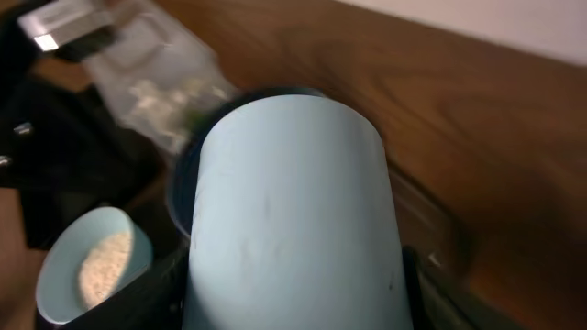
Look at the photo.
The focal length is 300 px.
(1) Work out which of the spot at <51, 313> and the spot at <315, 265> is closer to the camera. Reply in plain English.
Solution: For the spot at <51, 313> versus the spot at <315, 265>, closer to the camera is the spot at <315, 265>.
(2) I want to know how far the spot at <287, 266> is from the camera. Reply in plain English.
Solution: The spot at <287, 266> sits 6.9cm from the camera.
(3) closest to cam between the spot at <326, 239> and the spot at <139, 199>? Reply in plain English.
Solution: Of the spot at <326, 239> and the spot at <139, 199>, the camera is closer to the spot at <326, 239>.
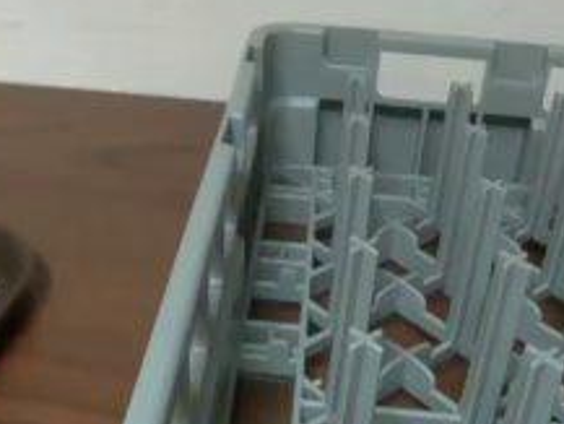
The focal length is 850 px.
(4) Work out which of the spot at <141, 383> and the spot at <302, 279> is closer to the camera. Reply in plain English.
Solution: For the spot at <141, 383> versus the spot at <302, 279>, closer to the camera is the spot at <141, 383>.
(5) I want to know how far the spot at <396, 14> is from the camera. Reply in plain English.
Solution: The spot at <396, 14> sits 57.9cm from the camera.
(6) closest to cam between the spot at <357, 37> and the spot at <27, 381>? Reply in plain English.
Solution: Of the spot at <357, 37> and the spot at <27, 381>, the camera is closer to the spot at <27, 381>.
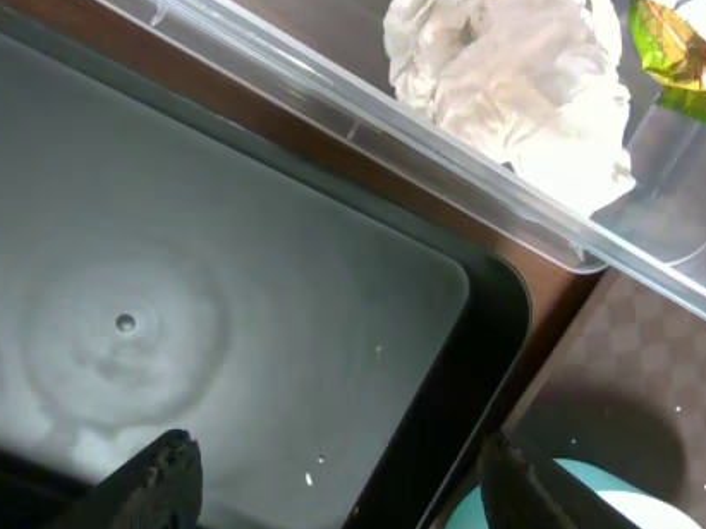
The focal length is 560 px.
(7) Work out which of the spot at <21, 158> and the spot at <543, 109> is closer to the camera. Reply in plain English.
Solution: For the spot at <21, 158> versus the spot at <543, 109>, closer to the camera is the spot at <543, 109>.
(8) I want to know how far the spot at <313, 43> is from the camera. Reply in plain English.
Solution: The spot at <313, 43> sits 21.3cm from the camera.
(9) closest to cam between the spot at <444, 38> and the spot at <474, 208>? Reply in plain English.
Solution: Of the spot at <444, 38> and the spot at <474, 208>, the camera is closer to the spot at <444, 38>.
